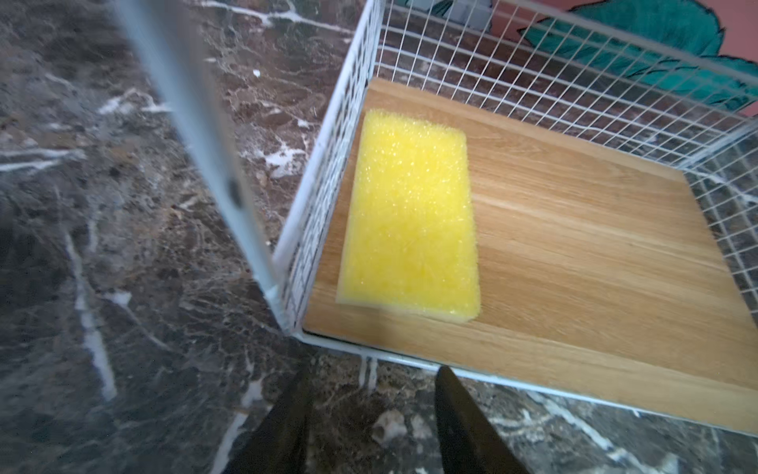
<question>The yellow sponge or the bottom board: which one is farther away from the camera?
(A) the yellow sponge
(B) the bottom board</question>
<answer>B</answer>
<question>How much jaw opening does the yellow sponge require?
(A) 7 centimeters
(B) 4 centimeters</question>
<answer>A</answer>
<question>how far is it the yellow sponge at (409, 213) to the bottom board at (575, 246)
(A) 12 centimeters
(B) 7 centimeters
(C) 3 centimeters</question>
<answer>A</answer>
